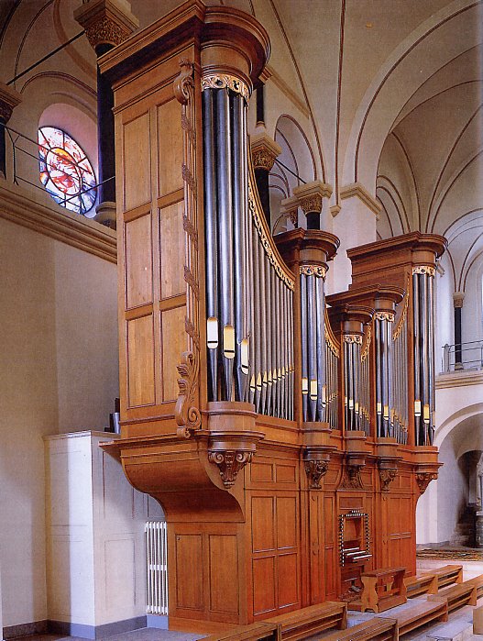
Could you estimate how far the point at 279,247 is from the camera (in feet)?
25.7

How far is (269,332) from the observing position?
6996 mm

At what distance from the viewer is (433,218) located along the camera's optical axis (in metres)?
20.0

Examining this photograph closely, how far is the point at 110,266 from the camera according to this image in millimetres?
8516

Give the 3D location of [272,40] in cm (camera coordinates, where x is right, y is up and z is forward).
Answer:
(58, 517, 1388)

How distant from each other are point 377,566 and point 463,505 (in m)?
10.8

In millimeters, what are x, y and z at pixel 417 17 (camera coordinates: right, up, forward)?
(3353, 5763, 14289)

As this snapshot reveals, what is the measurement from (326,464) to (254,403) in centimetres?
148

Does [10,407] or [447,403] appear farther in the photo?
[447,403]

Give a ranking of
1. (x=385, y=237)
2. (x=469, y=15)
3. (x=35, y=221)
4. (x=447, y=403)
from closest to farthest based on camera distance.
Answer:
(x=35, y=221)
(x=469, y=15)
(x=447, y=403)
(x=385, y=237)

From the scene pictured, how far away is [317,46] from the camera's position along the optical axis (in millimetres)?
14438

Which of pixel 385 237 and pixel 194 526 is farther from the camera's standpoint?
pixel 385 237

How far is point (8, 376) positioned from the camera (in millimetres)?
7062

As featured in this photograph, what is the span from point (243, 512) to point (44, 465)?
6.81 ft

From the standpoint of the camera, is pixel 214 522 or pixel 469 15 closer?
pixel 214 522

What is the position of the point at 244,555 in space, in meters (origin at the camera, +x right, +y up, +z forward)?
(0.02, -1.99, 6.37)

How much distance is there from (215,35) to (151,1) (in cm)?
739

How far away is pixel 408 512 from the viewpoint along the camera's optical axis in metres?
10.2

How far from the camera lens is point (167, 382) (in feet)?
20.4

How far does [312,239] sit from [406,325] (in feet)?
11.1

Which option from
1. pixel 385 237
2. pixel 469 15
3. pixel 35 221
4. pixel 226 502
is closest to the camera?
pixel 226 502

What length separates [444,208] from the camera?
66.9ft

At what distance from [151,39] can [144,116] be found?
646 mm
